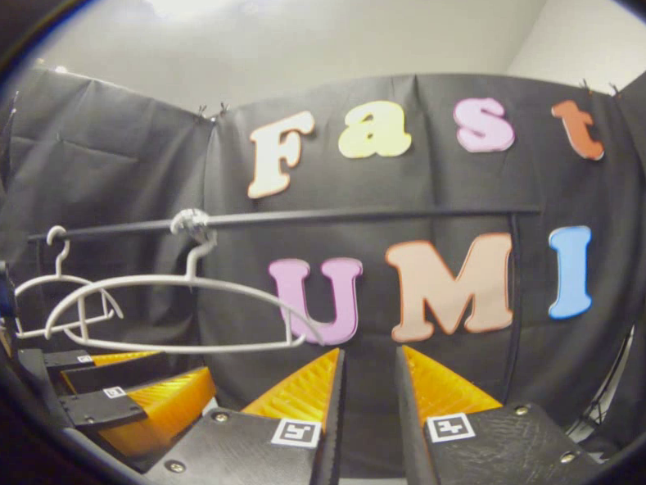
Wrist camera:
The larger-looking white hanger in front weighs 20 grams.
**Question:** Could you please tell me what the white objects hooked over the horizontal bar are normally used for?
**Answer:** They are normally used for hanging up clothes.

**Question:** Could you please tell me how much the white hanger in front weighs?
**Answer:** 20 grams

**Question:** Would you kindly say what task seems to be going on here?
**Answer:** The gripper seems to be working with the hangers on the rail, perhaps hanging them up or taking them off.

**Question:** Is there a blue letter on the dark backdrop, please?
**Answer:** Yes, there is a blue letter I on the right side of the backdrop.

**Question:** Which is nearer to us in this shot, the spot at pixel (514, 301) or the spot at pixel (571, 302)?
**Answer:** the spot at pixel (514, 301)

